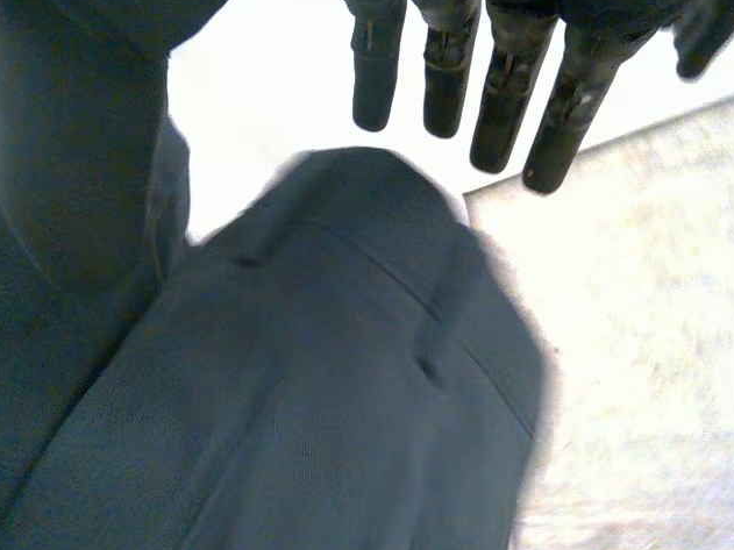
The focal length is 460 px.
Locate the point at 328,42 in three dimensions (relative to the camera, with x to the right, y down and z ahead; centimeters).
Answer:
(-5.8, -34.9, 68.1)

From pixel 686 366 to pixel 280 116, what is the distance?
2.319ft

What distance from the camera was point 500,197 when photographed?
0.853 metres

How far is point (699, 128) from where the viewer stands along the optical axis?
2.340 feet

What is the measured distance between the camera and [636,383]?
0.568 metres

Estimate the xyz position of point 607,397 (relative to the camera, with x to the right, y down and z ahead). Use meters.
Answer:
(0.303, 0.154, 0.577)

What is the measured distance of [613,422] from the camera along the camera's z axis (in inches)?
21.96

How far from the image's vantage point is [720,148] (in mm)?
676

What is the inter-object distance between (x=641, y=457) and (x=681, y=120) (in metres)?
0.544

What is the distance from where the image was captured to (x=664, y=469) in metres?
0.508

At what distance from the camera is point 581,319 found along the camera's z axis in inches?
25.51

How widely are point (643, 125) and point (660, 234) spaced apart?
0.218 m

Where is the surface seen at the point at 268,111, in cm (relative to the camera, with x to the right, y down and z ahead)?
(-17.2, -28.5, 79.0)

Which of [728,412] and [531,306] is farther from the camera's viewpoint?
[531,306]

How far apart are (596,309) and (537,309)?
80 mm

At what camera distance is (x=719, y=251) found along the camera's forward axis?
59.9cm

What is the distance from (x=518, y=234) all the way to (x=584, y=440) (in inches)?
13.84

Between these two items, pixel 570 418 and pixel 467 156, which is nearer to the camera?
pixel 570 418

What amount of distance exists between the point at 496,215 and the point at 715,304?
14.28 inches

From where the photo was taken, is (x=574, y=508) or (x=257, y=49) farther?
(x=257, y=49)

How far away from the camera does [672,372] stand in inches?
21.78
